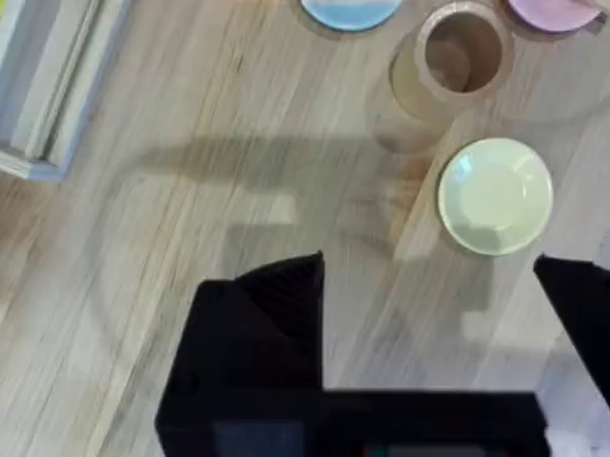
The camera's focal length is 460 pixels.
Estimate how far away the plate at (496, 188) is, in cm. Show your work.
Physical span ≈ 7.9 cm
Edges: (494, 139), (494, 254)
Span in the image = 254 − 139 = 115 px
Depth = focal length × physical span / span in the image = 460 × 7.9 / 115 = 31.6 cm
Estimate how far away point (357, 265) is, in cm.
32.3
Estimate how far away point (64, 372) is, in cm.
31.7
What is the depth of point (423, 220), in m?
0.32
